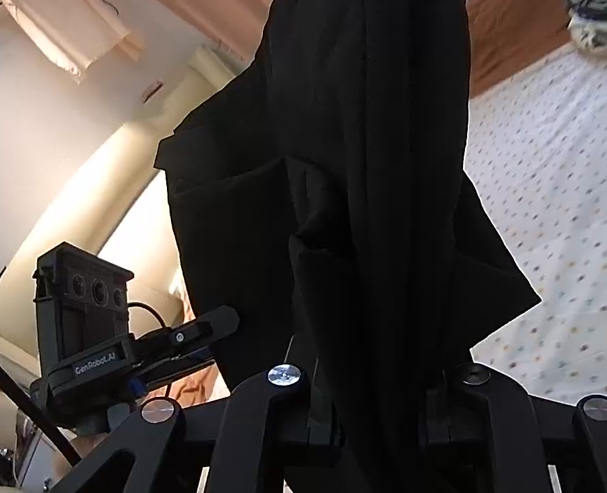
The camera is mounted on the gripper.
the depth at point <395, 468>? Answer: 0.090 m
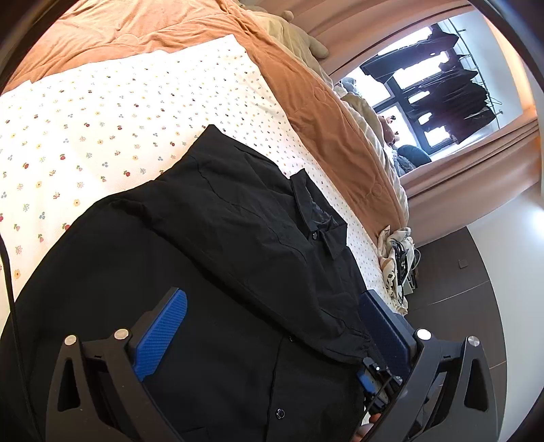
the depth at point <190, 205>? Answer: 0.185 m
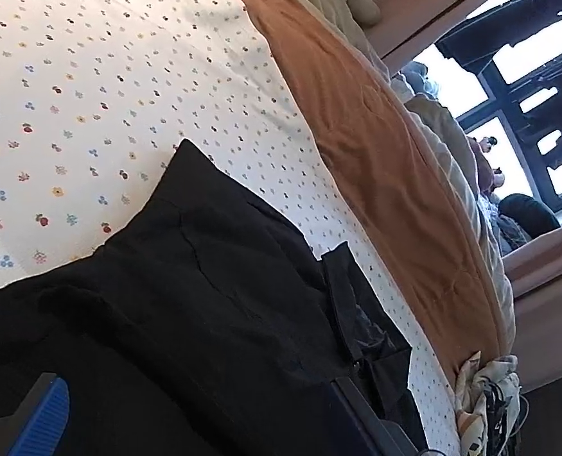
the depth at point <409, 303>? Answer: 0.663 m
